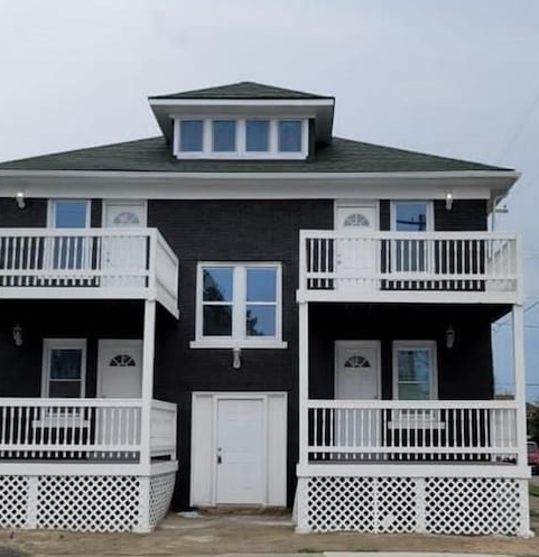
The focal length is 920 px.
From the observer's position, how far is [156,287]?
15714 mm

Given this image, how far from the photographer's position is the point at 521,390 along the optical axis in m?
15.7

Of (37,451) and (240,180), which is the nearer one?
(37,451)

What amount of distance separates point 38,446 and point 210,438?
149 inches

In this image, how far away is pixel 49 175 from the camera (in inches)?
721

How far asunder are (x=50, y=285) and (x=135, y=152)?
13.6ft

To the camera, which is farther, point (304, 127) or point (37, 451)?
point (304, 127)

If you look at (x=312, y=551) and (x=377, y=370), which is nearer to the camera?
(x=312, y=551)

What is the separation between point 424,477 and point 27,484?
6629mm

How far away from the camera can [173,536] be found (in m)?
14.4

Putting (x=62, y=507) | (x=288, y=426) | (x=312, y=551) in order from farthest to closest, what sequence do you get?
(x=288, y=426) > (x=62, y=507) > (x=312, y=551)

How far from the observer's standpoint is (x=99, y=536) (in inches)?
570

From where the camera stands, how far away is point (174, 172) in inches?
727

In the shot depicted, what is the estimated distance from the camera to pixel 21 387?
725 inches

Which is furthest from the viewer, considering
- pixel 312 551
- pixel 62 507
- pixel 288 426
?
pixel 288 426

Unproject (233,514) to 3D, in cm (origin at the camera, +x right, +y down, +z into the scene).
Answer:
(-68, 451, 1757)

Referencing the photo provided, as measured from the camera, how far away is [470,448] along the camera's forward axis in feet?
51.1

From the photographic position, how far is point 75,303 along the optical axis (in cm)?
1649

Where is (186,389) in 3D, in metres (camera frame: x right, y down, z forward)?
(-1.66, 2.21, 18.38)

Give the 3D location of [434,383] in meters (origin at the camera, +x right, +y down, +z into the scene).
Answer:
(3.29, 2.11, 18.53)

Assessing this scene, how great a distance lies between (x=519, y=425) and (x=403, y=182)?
5.55m

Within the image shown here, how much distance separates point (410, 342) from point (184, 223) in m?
5.20

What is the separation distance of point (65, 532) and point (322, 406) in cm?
467
